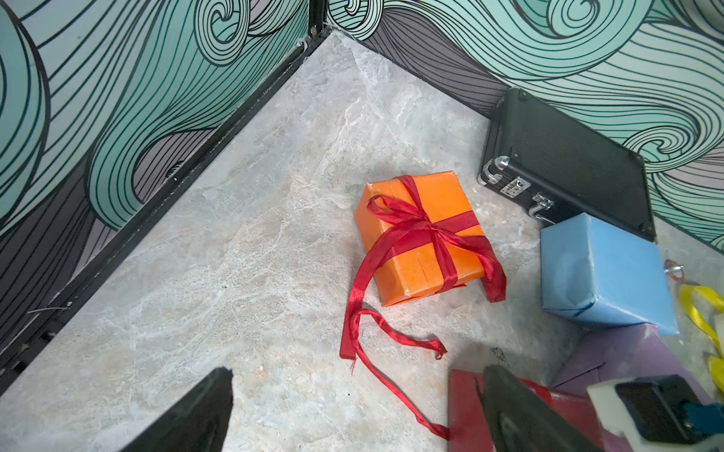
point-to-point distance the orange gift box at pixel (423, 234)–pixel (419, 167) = 0.185 metres.
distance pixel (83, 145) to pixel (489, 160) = 0.543 metres.
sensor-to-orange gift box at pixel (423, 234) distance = 0.296 metres.
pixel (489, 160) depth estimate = 0.441 metres.
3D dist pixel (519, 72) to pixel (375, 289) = 0.483 metres.
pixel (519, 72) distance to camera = 0.487 metres.
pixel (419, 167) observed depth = 0.443 metres.
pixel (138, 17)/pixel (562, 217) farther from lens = Pixel (562, 217).
